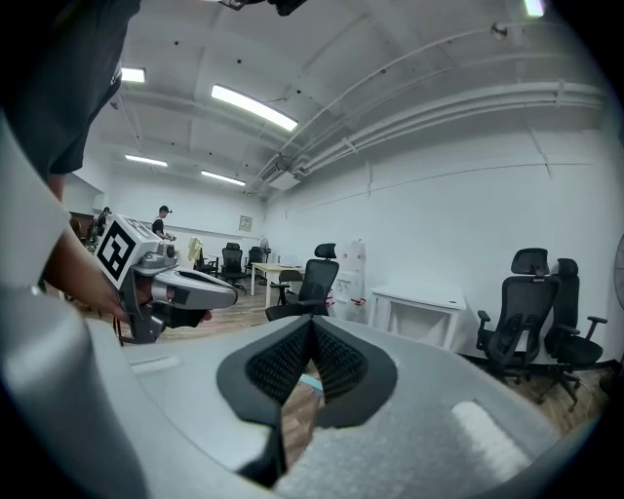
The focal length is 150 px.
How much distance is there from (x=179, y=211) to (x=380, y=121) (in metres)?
5.378

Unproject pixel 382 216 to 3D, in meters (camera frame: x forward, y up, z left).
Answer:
(1.880, 0.396, -0.977)

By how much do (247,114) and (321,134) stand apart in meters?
1.309

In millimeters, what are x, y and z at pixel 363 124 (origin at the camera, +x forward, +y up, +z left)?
(2021, 2088, -888)

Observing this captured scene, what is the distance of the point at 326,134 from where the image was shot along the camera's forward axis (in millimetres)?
2148

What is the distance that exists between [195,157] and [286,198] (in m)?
2.702

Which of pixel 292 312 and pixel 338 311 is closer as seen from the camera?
pixel 292 312

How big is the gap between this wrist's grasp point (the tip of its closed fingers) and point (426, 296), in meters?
1.470

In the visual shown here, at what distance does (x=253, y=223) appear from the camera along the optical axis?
5103mm

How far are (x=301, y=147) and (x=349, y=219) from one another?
1.800 metres

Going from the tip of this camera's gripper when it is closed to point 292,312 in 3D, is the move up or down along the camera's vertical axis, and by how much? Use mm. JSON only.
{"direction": "down", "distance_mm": 602}

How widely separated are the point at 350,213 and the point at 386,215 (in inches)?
24.63

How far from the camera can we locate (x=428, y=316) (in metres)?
1.284

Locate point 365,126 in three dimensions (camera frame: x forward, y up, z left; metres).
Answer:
(2.005, 2.030, -0.911)

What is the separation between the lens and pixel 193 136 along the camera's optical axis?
2238 millimetres

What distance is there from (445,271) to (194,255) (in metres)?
4.408

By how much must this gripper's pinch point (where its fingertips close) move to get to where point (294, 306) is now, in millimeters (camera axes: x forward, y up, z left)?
(1428, -615, 174)

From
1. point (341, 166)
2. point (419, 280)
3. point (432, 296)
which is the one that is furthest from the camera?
point (341, 166)

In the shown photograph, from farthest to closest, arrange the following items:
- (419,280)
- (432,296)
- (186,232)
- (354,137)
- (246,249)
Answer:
(246,249)
(186,232)
(354,137)
(419,280)
(432,296)

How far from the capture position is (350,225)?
7.538 feet

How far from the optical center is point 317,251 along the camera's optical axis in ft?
5.705

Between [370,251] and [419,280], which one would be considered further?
[370,251]

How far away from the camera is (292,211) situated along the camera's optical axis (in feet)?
12.344

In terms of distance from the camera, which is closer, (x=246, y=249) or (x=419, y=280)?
(x=419, y=280)

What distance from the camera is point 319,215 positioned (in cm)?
293.0

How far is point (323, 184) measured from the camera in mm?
2946

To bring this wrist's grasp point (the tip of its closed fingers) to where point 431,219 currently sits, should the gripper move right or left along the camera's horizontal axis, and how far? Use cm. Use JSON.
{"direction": "right", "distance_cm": 136.9}
